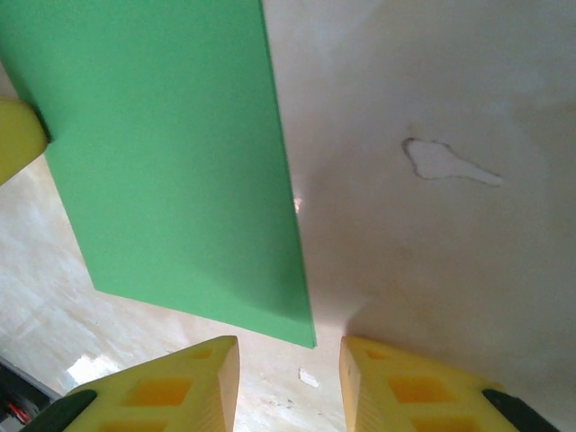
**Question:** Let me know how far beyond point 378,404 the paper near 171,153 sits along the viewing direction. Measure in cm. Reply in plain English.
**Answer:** I'd say 3.1 centimeters.

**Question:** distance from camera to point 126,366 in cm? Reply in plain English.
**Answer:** Somewhere near 18.1 centimeters.

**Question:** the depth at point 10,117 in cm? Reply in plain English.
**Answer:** It's about 10.4 centimeters away.

